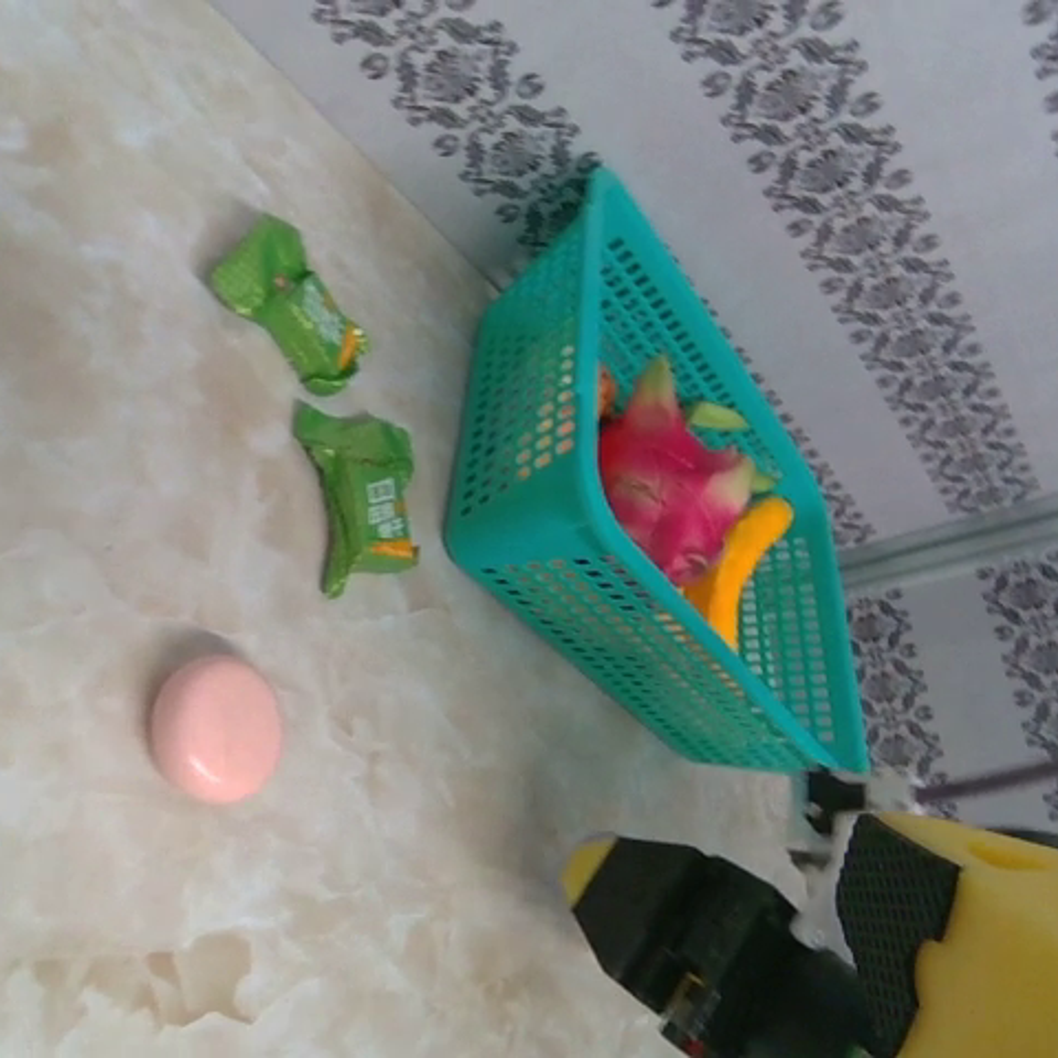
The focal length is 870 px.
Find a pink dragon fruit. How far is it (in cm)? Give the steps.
Location: (677, 494)
Edges: (622, 416), (724, 540)
Span in pixels = sqrt((724 - 622)^2 + (540 - 416)^2) = 161 px
Actual span ≈ 9.0 cm
Depth = focal length * actual span / span in pixels = 870 * 9.0 / 161 = 48.6 cm
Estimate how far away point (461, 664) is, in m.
0.427
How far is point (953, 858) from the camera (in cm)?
8.0
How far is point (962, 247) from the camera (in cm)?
53.2
